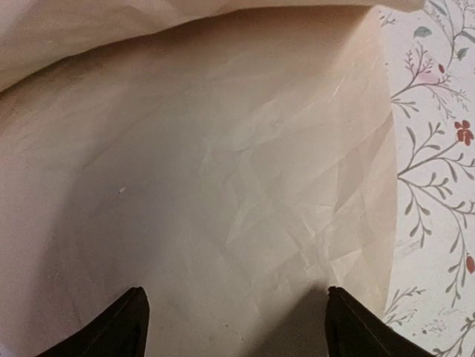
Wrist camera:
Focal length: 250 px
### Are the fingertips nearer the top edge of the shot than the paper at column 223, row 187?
no

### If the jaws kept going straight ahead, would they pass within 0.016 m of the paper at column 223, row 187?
no

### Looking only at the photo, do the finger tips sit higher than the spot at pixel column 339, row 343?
yes

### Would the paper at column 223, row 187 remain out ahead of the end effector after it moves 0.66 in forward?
yes

